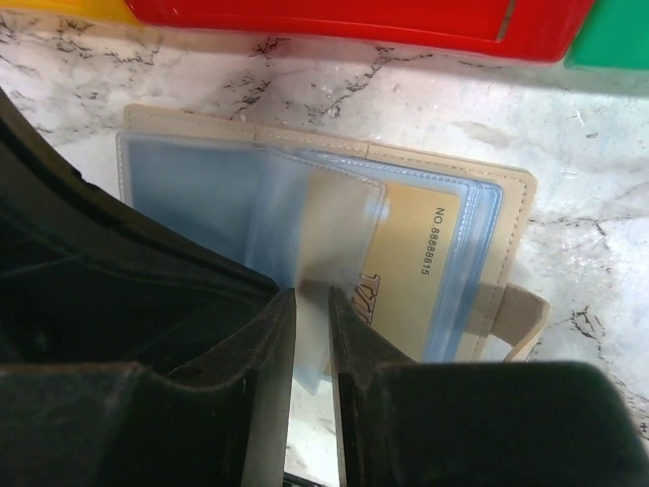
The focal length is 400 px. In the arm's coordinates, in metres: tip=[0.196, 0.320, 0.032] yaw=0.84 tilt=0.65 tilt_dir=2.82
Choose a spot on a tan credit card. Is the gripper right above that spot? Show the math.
Tan credit card: at (395, 294)
Spot straight below the gripper: (317, 290)
Gap right in the image ≈ 0.030 m
Gap up in the image ≈ 0.000 m
Image right, in the arm's axes = (cos(yaw), sin(yaw)) = (cos(0.84), sin(0.84)) = (0.667, 0.745)
Image up, in the arm's axes = (-sin(yaw), cos(yaw)) = (-0.745, 0.667)
Move = gap right × image right + gap up × image up = 0.030 × (0.667, 0.745) + 0.000 × (-0.745, 0.667) = (0.020, 0.022) m
Target = tip + move = (0.196, 0.320) + (0.020, 0.022) = (0.216, 0.342) m
Distance to move = √(0.020² + 0.022²) = 0.030 m
Lined up (within 0.02 m)? 0.030 ≥ 0.02, so no
